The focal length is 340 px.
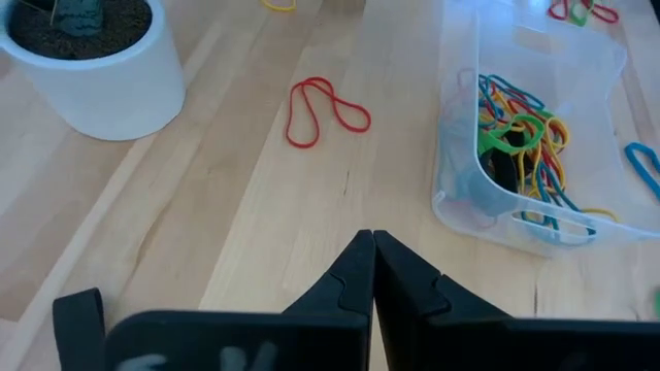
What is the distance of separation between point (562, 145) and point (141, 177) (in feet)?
1.206

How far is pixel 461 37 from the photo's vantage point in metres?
0.390

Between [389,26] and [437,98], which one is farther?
[389,26]

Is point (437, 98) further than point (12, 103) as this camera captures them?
Yes

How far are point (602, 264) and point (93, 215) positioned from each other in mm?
399

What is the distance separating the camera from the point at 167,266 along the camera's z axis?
220mm

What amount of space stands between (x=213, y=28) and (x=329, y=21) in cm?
12.1

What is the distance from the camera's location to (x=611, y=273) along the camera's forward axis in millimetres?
277

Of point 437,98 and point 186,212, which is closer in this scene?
point 186,212

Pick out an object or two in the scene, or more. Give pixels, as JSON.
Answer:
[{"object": "red band", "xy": [333, 99]}]

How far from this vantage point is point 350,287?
6.8 centimetres

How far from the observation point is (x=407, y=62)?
0.353 metres

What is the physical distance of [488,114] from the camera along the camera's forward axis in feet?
1.032

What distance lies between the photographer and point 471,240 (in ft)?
0.881

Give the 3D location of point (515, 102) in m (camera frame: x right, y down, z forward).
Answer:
(0.183, -0.087, 0.334)

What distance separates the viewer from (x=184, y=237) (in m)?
0.230

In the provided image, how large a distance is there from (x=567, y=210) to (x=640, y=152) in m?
0.246

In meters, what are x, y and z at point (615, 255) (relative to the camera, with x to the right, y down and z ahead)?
(0.245, 0.058, 0.287)
